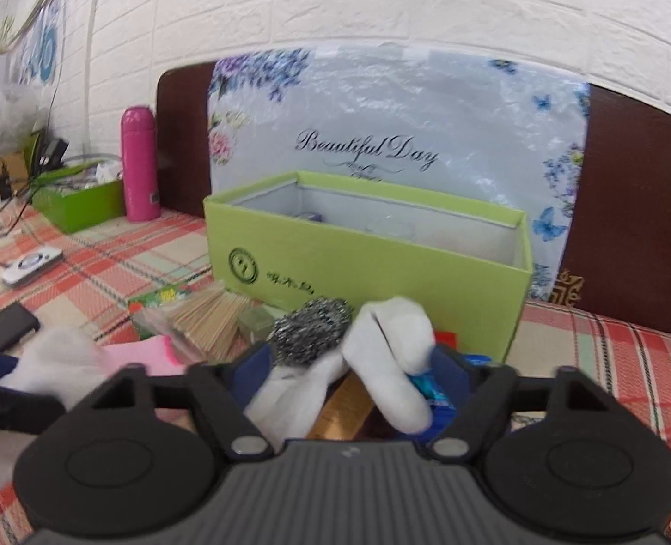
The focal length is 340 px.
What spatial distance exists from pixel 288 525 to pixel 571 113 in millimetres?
375

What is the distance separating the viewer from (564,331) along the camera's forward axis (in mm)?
274

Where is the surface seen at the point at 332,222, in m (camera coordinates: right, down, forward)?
(-0.004, -0.061, 0.418)

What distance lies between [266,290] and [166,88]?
44.8 centimetres

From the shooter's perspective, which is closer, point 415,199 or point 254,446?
point 254,446

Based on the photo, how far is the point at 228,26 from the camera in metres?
0.403

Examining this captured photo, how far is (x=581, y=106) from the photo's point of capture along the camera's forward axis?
9.65 inches

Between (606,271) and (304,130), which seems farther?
(304,130)

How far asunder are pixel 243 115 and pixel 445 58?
0.887 ft

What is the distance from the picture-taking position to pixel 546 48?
25.1 cm

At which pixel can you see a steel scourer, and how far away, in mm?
(309,334), 194 mm

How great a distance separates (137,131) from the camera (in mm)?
458

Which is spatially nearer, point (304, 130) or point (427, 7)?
point (427, 7)

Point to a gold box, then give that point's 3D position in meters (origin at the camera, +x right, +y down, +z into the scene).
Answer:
[346,403], at (0.006, 0.072, 0.179)

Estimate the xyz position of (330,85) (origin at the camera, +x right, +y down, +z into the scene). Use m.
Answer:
(-0.007, -0.216, 0.356)

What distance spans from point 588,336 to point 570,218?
0.124 meters

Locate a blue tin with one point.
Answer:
(430, 387)

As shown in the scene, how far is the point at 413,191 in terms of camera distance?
14.13 inches

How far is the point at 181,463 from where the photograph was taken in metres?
0.049

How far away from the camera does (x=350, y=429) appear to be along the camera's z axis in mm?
164
